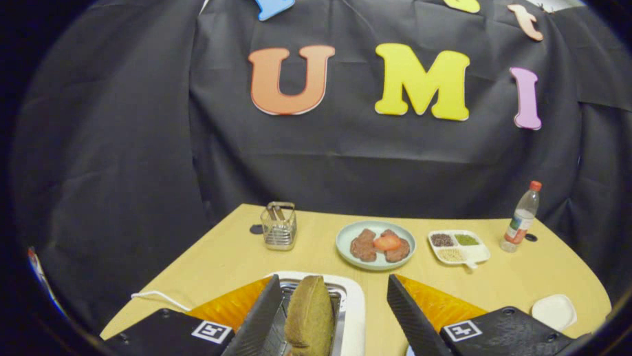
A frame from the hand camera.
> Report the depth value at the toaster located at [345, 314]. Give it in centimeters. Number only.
17.1
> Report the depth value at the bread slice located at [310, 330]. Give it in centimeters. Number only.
11.6
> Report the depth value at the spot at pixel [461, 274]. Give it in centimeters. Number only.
38.2
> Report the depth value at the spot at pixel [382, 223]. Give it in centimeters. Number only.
60.4
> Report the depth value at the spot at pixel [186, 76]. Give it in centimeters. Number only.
62.6
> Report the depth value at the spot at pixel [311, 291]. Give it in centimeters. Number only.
14.5
